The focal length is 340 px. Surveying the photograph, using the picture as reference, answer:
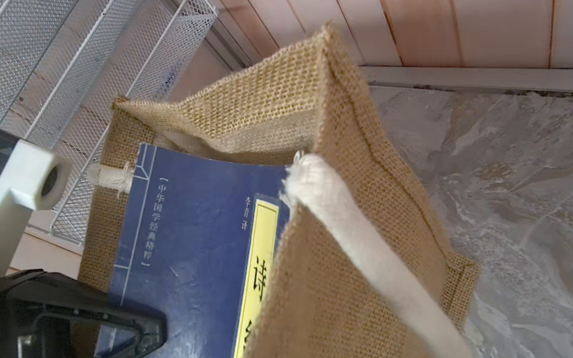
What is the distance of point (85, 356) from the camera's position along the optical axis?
168mm

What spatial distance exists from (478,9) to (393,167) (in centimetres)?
26.5

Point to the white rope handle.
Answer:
(378, 271)

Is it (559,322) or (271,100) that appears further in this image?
(559,322)

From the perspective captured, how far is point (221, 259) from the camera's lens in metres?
0.167

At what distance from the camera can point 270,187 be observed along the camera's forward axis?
17.2 cm

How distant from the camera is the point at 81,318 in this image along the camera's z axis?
0.502 feet

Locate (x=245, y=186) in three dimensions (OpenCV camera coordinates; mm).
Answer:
(-23, 4, 175)

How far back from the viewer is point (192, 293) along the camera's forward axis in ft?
0.542

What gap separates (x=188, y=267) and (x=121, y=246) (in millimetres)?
41

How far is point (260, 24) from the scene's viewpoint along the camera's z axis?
0.507 meters

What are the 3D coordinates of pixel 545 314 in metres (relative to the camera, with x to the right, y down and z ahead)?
(0.174, 0.087, 0.254)

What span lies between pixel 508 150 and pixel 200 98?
270 mm

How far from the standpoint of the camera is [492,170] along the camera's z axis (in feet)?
1.036

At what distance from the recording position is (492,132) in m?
0.330

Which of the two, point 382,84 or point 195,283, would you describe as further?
point 382,84

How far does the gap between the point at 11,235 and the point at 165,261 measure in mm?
79

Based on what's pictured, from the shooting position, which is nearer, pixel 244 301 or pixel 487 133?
pixel 244 301
